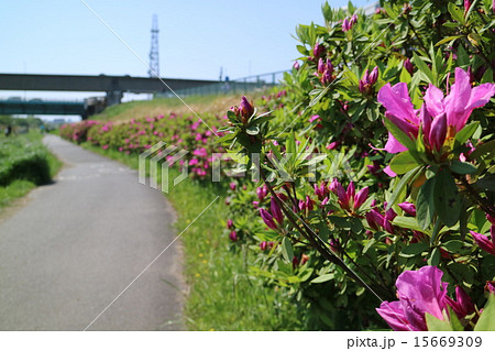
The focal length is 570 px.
For my lab report, what is the width of the magenta flower at <416, 299>? Answer in cm.
6.8
Before the grasp: does the green leaf at <447, 198> fit within a 5.4 cm grip aperture? Yes or no?
yes
Need depth of the flower bud at <438, 132> from the camera. Answer in cm.
47.6
What's the actual width across the flower bud at <438, 132>? Answer in cm.
1.3
